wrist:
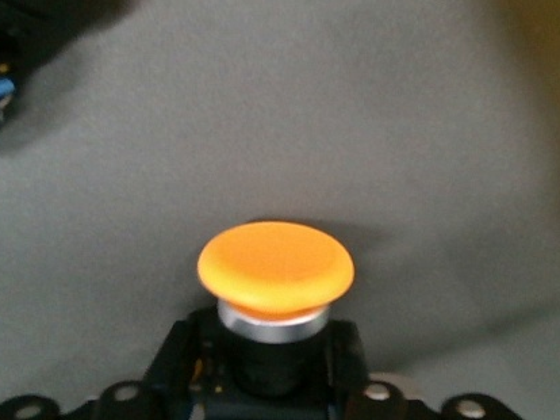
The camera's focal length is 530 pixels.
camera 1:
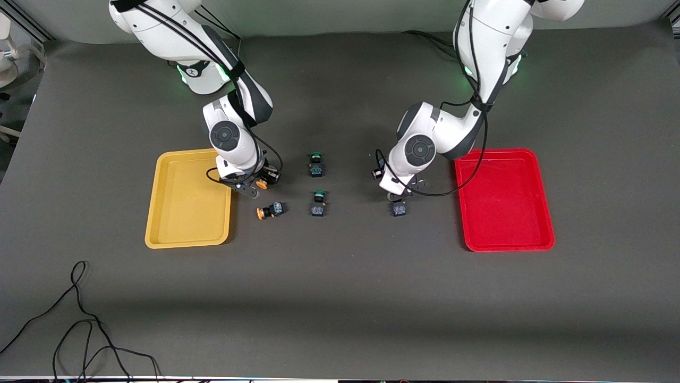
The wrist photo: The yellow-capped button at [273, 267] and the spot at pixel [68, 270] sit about 64 millimetres from each other.
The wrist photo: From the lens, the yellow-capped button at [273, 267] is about 132 millimetres away.
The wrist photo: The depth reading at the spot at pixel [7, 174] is 145 millimetres.
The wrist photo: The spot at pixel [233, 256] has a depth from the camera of 134 millimetres.
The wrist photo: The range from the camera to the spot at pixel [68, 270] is 154 millimetres.
